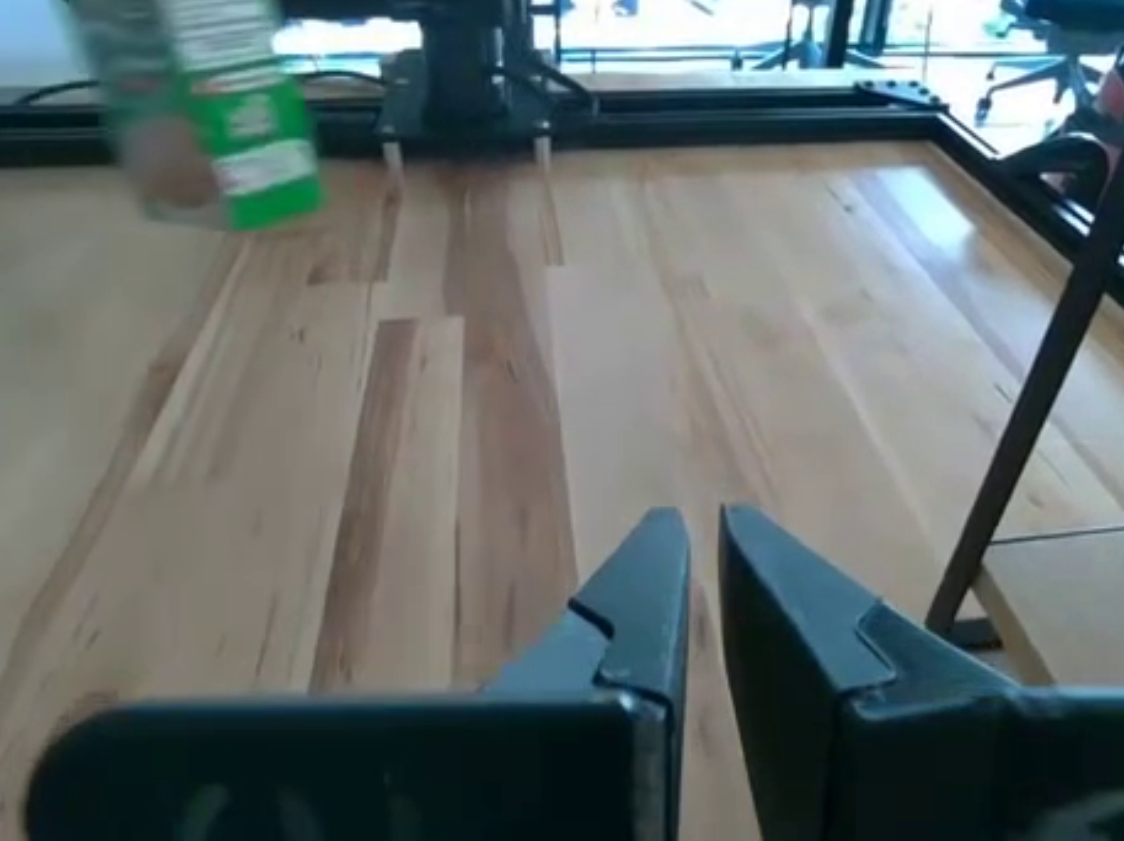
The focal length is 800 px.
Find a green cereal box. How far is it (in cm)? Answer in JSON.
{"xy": [173, 13], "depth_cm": 27.2}
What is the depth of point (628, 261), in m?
0.47
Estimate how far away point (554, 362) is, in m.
0.39
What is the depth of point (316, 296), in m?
0.43
